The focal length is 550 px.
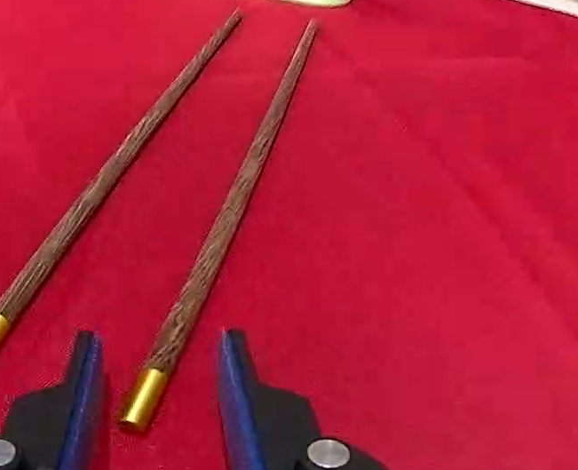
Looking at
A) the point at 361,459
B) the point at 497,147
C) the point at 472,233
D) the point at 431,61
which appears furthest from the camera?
the point at 431,61

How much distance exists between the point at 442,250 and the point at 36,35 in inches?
9.55

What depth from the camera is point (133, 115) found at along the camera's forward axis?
0.704 feet

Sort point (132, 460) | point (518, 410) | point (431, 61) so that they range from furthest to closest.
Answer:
point (431, 61) > point (518, 410) > point (132, 460)

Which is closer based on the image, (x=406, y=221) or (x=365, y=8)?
(x=406, y=221)

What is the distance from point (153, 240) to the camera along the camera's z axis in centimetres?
16.4

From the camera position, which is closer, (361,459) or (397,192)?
(361,459)

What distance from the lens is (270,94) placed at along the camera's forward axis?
23.7 cm

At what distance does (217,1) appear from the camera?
32.2 centimetres

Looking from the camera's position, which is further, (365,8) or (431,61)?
(365,8)

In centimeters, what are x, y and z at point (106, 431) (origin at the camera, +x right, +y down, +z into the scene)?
(-4.1, 4.6, 11.7)

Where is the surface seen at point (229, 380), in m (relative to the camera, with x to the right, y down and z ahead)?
(-0.011, 0.029, 0.106)

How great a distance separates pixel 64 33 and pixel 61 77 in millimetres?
58

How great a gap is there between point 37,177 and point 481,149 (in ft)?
0.587

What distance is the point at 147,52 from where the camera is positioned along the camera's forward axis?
25.8 centimetres

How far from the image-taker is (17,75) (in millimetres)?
234

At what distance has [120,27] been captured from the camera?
11.14 inches

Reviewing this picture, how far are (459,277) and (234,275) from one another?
71mm

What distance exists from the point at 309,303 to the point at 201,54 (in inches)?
6.11

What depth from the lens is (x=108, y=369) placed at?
129 mm

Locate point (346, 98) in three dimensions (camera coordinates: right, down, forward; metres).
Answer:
(0.027, -0.061, 0.242)

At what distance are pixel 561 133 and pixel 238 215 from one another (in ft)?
0.574

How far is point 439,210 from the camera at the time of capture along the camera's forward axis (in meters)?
0.191
